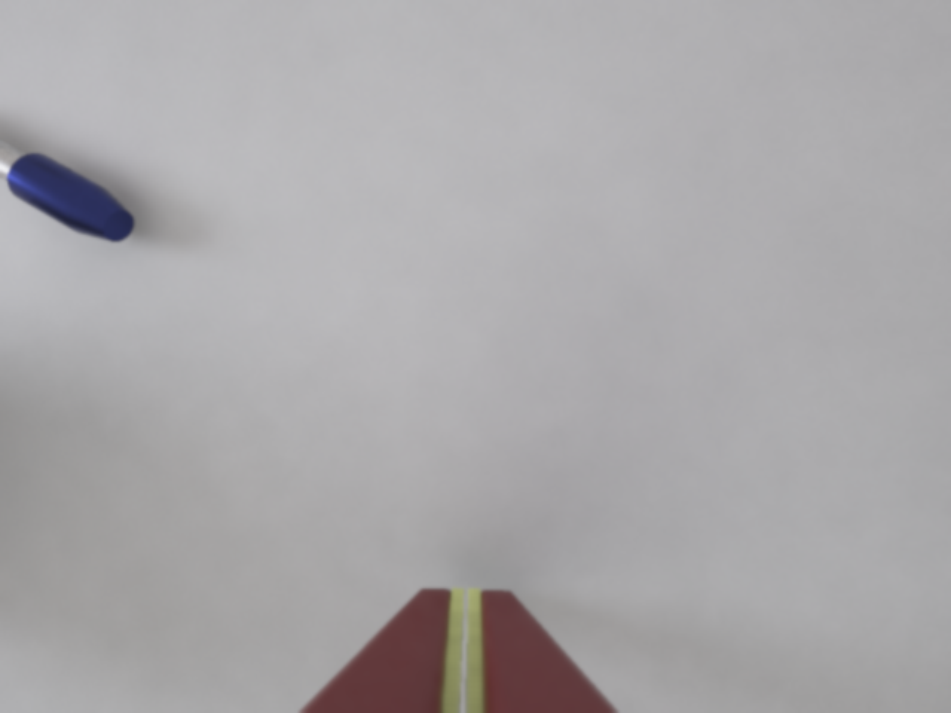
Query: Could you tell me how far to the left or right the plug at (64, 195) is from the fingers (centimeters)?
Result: 7.1 to the left
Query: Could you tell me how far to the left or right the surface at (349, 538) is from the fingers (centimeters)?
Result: 2.2 to the left
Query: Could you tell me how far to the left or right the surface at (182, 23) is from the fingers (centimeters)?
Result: 5.1 to the left
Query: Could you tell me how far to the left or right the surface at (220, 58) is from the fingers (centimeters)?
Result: 4.4 to the left
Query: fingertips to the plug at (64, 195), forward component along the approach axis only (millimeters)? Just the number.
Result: 10
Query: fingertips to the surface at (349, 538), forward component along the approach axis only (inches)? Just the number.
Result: 0.4
